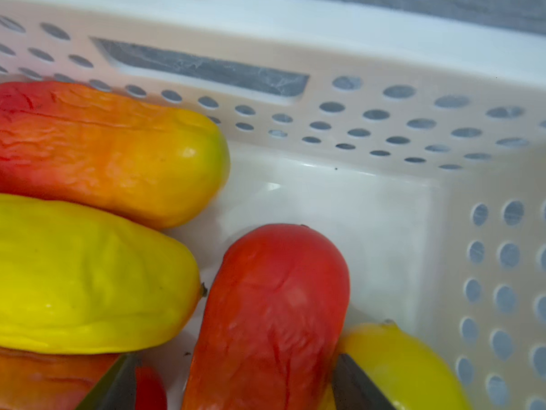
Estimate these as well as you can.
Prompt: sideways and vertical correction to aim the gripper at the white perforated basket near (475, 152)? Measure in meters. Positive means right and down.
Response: [0.087, -0.052]

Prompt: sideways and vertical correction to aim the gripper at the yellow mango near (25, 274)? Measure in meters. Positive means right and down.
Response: [-0.065, -0.026]

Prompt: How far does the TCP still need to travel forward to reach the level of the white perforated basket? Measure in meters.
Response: 0.044

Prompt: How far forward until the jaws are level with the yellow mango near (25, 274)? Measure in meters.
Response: 0.011

